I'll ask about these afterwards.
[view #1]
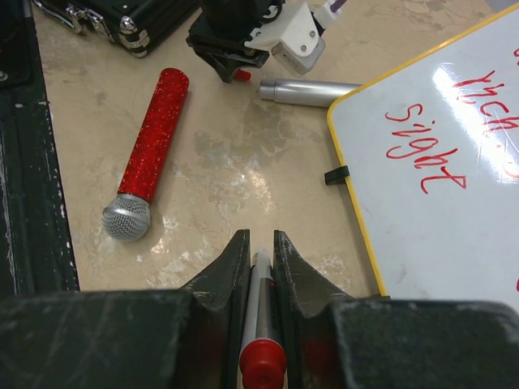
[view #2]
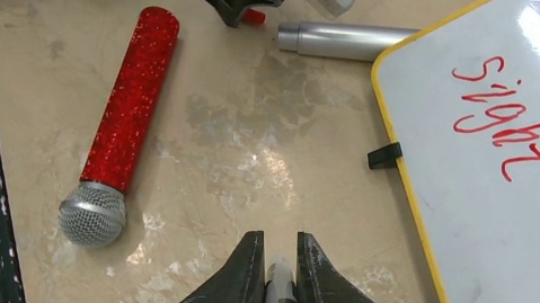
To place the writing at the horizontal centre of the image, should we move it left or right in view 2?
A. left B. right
A
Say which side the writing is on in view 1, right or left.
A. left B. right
B
